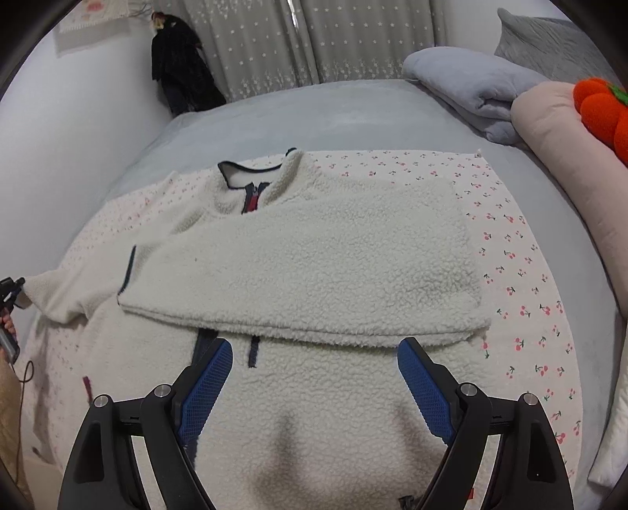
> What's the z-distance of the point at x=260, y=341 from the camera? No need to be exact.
Looks like 21 cm.
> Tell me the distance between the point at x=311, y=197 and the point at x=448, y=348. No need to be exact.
Straight line: 25 cm.
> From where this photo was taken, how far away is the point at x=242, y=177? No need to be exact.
Somewhere near 38 cm.
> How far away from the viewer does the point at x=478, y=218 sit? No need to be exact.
I'd estimate 28 cm.
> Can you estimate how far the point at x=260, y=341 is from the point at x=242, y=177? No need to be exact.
Close to 30 cm.
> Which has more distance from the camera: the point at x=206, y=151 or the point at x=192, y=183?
Looks like the point at x=206, y=151.
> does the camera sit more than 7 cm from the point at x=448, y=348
Yes
